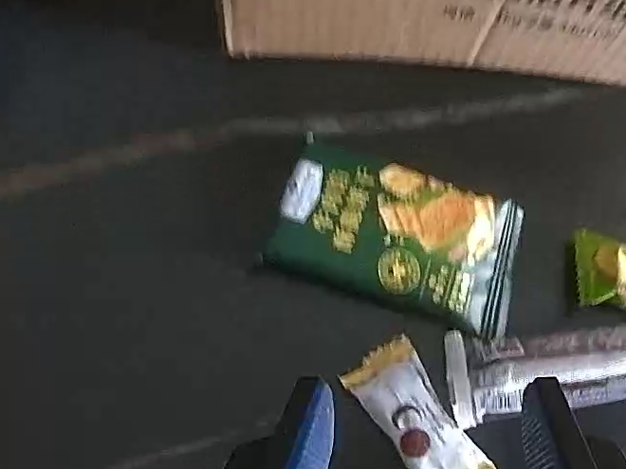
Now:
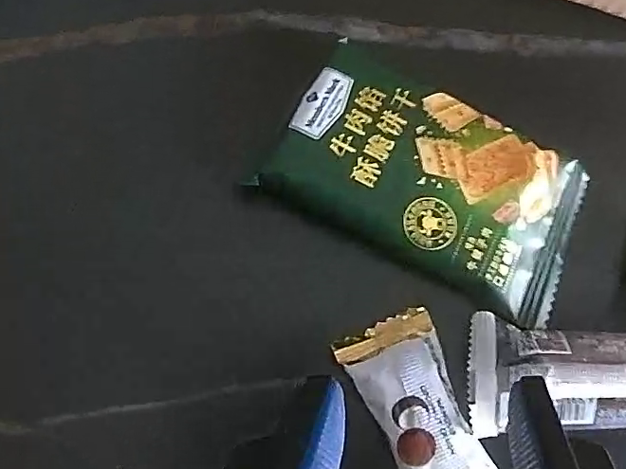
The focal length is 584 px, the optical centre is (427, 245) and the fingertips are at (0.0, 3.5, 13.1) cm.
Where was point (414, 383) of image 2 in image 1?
[405, 394]
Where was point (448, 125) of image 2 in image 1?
[402, 190]
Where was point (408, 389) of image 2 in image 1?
[401, 399]
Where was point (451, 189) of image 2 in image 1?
[411, 241]
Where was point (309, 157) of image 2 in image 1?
[298, 235]
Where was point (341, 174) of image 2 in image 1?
[325, 244]
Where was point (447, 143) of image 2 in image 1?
[403, 205]
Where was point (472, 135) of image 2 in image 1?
[422, 196]
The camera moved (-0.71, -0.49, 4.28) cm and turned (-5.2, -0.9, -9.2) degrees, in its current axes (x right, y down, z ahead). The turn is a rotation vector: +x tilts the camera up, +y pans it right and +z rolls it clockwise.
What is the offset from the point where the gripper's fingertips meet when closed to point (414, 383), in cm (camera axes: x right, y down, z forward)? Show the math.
In image 1: (405, 394)
Lens distortion: small
With the camera's turn undone = (405, 394) rotated by (5.2, 0.9, 9.2) degrees = (396, 334)
Shift in y = 334 - 383 = -49 px
Pixels from centre = 334 - 245 = 89 px
Depth = (focal length * move down - pixels from centre * move ahead) / shift = (584 * (-0.49) - 89 * 4.28) / (-49) = (-286.16 - 380.92) / (-49) = -667.08 / (-49) = 13.6 cm
Right of the camera = (x - centre x) * depth / focal length = (414 - 427) * 13.6 / 584 = -0.3 cm
Down from the camera = (y - centre y) * depth / focal length = (383 - 245) * 13.6 / 584 = 3.2 cm
Offset = (right, down, depth) - fingertips = (-0.3, 3.2, 13.6) - (0.0, 3.5, 13.1) = (-0.3, -0.3, 0.5) cm
Between the fingers? maybe
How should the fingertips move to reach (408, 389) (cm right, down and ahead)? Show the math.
In image 1: (401, 399)
Lens distortion: small
With the camera's turn undone = (401, 399) rotated by (5.2, 0.9, 9.2) degrees = (391, 338)
Shift in y = 338 - 389 = -51 px
Pixels from centre = 338 - 245 = 93 px
Depth = (focal length * move down - pixels from centre * move ahead) / shift = (584 * (-0.49) - 93 * 4.28) / (-51) = (-286.16 - 398.04) / (-51) = -684.2 / (-51) = 13.4 cm
Right of the camera = (x - centre x) * depth / focal length = (408 - 427) * 13.4 / 584 = -0.4 cm
Down from the camera = (y - centre y) * depth / focal length = (389 - 245) * 13.4 / 584 = 3.3 cm
Offset = (right, down, depth) - fingertips = (-0.4, 3.3, 13.4) - (0.0, 3.5, 13.1) = (-0.4, -0.2, 0.3) cm
Between the fingers? yes
